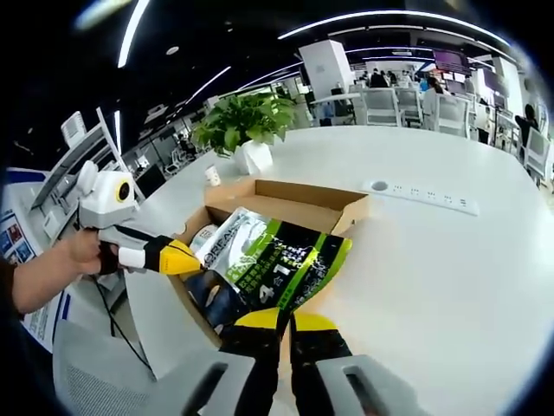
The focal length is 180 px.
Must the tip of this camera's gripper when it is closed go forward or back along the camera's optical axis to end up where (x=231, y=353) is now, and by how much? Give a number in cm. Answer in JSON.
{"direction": "back", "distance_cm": 7.2}

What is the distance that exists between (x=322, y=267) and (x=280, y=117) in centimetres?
54.8

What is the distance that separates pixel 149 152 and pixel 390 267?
21.407 ft

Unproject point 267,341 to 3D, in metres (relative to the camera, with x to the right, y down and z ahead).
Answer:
(-0.008, 0.051, 0.067)

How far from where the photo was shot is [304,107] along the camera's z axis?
4.707m

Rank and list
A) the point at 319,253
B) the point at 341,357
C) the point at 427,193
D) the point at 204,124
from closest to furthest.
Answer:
the point at 341,357 < the point at 319,253 < the point at 427,193 < the point at 204,124

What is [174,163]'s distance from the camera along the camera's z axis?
4062 millimetres

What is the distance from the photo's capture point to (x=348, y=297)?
22.2 centimetres

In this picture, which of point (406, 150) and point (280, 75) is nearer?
point (406, 150)

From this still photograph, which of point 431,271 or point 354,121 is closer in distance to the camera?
point 431,271

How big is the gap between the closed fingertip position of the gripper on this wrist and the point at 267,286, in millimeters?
27

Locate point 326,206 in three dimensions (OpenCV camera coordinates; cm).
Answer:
(8.2, -3.4, 35.3)

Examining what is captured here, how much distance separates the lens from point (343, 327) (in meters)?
0.193

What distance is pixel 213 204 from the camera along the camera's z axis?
366 millimetres

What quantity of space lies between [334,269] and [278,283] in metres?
0.043

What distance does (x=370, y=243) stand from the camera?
276 millimetres

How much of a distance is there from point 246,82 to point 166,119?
2.972 meters

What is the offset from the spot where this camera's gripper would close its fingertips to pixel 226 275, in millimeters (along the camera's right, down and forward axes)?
(-67, -7, 35)

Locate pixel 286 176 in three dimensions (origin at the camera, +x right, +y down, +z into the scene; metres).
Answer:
(0.003, -0.148, 0.558)

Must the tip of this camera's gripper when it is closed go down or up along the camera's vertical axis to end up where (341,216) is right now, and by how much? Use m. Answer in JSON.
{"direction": "up", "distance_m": 0.063}

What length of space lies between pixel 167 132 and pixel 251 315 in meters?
6.674

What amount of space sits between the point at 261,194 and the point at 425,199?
391mm

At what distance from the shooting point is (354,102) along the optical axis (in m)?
2.362

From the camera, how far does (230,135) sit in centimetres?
47.6

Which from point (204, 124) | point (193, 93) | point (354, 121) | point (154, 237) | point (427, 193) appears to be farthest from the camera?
point (193, 93)

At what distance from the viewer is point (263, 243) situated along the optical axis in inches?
6.47

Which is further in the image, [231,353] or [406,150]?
[406,150]
